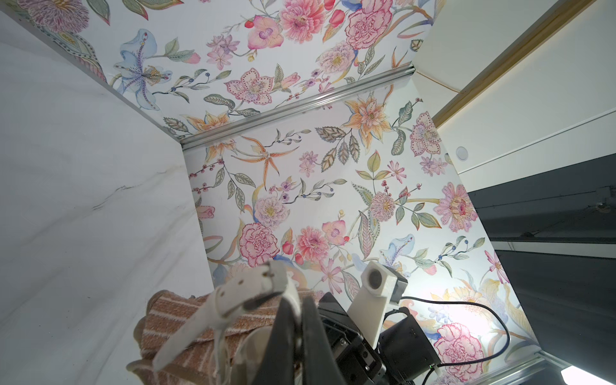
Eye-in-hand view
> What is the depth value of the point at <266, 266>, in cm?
about 8.7 centimeters
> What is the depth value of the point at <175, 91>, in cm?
about 61.1 centimeters
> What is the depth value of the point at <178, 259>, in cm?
about 52.6 centimeters
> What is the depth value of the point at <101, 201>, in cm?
about 36.3 centimeters
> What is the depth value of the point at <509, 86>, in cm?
about 150.5 centimeters
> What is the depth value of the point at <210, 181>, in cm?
about 79.8 centimeters
